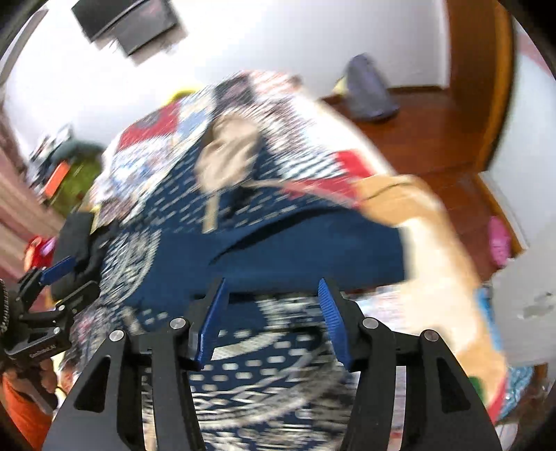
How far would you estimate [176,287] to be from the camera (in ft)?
0.97

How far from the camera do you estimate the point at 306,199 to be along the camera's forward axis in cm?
31.5

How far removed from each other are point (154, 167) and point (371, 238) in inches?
24.87

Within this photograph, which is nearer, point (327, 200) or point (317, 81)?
point (327, 200)

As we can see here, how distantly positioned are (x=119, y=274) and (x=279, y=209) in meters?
0.34

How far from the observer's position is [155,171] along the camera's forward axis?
0.59 m

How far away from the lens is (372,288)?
223 mm

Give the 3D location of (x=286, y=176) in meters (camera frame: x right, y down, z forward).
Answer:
(0.027, -0.097, 0.382)

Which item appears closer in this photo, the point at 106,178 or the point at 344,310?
the point at 344,310

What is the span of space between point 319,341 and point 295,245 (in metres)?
0.12

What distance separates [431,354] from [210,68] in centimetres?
153.3

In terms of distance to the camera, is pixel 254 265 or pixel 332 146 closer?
pixel 254 265

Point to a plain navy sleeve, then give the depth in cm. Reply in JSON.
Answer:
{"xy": [313, 250], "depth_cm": 24.2}

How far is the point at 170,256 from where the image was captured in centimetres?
32.9

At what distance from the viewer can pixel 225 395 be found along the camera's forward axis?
0.18m

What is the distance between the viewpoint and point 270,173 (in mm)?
380

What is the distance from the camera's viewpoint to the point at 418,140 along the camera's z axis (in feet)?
3.14

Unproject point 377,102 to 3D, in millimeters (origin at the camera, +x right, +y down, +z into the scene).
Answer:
(642, -770, 1021)
